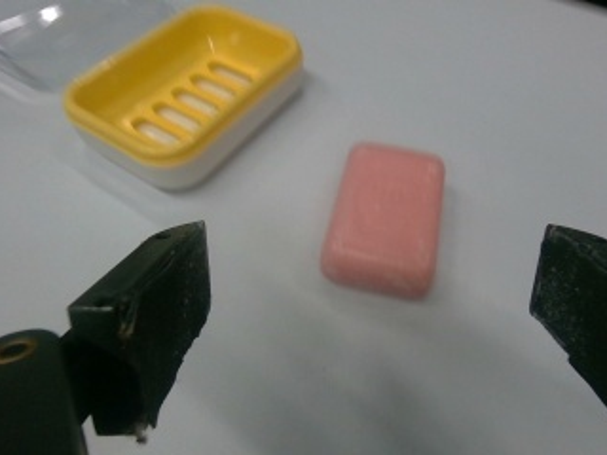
Which is closer: the yellow slotted soap dish at pixel (184, 90), the pink soap bar at pixel (386, 218)?

the pink soap bar

From this photo, how wide is the pink soap bar at pixel (386, 218) in mm?

roughly 50 millimeters

